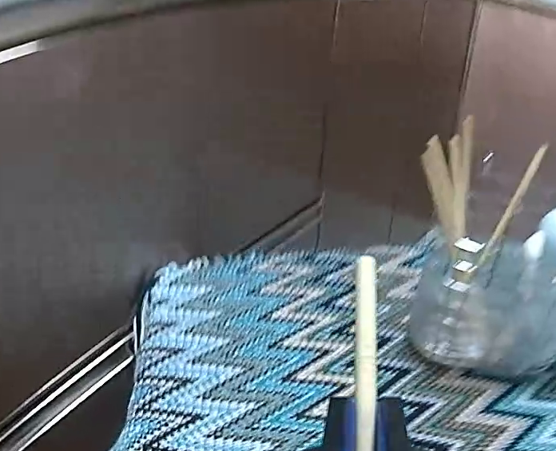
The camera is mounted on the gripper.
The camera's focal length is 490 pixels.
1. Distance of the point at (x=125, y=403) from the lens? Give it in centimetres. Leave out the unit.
50
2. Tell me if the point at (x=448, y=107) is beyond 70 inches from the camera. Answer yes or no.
No
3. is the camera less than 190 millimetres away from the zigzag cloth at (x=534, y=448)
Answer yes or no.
No
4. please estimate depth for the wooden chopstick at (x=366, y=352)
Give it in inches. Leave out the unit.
5
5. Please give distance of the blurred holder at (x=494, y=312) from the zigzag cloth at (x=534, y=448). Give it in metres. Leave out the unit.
0.12
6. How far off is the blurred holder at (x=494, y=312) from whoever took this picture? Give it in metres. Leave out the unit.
0.35
